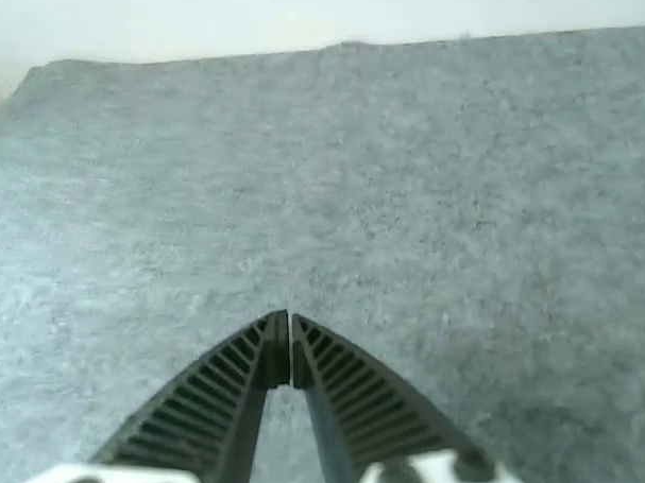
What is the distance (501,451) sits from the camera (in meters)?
0.232

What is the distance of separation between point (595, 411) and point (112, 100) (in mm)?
481

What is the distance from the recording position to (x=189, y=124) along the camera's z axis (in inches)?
17.17

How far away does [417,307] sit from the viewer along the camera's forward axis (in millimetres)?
286

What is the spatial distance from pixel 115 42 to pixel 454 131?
1.270ft

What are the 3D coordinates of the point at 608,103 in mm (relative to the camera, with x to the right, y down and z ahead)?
(218, -105, 369)

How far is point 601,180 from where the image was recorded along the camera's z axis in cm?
32.4

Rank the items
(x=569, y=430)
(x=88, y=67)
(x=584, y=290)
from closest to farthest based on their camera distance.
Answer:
1. (x=569, y=430)
2. (x=584, y=290)
3. (x=88, y=67)

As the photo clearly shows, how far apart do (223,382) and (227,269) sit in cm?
22.8

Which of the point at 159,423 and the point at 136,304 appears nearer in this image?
the point at 159,423

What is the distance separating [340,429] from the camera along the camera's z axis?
0.295 ft

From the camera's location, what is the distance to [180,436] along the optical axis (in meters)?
0.085

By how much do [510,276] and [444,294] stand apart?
0.041 m

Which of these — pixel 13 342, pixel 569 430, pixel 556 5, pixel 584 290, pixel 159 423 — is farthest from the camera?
pixel 556 5

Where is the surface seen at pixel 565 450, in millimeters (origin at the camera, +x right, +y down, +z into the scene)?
(114, 98, 228)

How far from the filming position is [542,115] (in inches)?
14.69

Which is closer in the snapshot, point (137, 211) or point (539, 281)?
point (539, 281)

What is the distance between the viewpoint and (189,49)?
20.35 inches

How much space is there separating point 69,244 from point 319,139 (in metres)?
0.211

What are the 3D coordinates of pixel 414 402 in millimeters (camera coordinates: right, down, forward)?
(18, 31, 94)

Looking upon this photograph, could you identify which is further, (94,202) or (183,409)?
(94,202)

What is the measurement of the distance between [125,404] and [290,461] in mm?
104

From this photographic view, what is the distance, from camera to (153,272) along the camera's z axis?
13.15 inches
